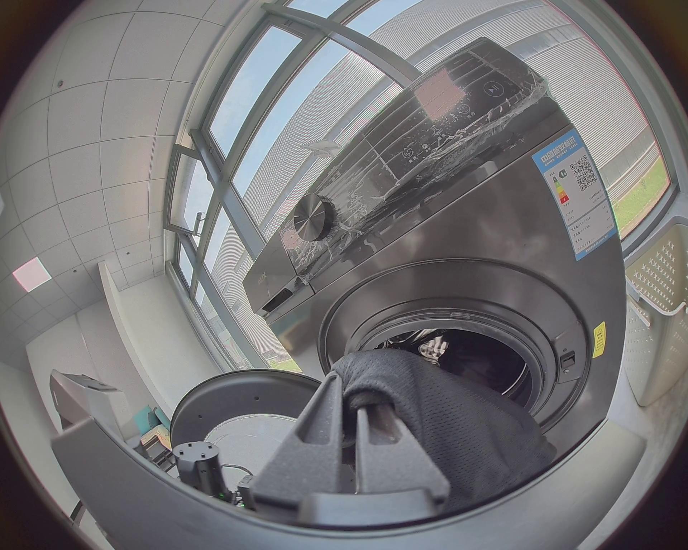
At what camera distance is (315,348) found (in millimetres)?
344

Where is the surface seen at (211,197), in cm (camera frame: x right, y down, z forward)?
(-139.5, -80.0, 160.3)

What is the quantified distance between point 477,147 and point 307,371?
48.3 centimetres

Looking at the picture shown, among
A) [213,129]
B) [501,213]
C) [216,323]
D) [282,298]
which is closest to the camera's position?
[501,213]

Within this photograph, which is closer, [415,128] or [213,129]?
[415,128]

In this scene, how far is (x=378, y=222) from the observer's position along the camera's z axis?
191 millimetres

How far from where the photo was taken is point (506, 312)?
165 mm

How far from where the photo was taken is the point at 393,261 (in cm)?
20.4

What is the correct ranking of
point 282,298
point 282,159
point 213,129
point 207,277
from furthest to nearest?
point 207,277 > point 213,129 > point 282,159 > point 282,298

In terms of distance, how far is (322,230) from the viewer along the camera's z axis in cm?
21.4

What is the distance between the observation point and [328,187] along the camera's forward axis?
211 mm

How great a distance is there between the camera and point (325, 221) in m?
0.210

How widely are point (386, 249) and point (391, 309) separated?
0.277ft

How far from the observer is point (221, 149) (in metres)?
1.384

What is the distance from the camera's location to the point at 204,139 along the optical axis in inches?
55.35

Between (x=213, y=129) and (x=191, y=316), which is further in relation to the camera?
(x=191, y=316)

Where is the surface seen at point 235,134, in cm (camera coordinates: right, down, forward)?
(-95.9, -122.7, 124.7)

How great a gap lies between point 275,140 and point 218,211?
104.0 centimetres

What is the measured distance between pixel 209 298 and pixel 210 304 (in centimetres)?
56.1

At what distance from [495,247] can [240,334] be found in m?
2.780

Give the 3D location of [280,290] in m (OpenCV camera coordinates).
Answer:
(-0.112, 0.029, 0.311)

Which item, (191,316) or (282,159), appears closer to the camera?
(282,159)

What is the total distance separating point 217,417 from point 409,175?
0.481 metres
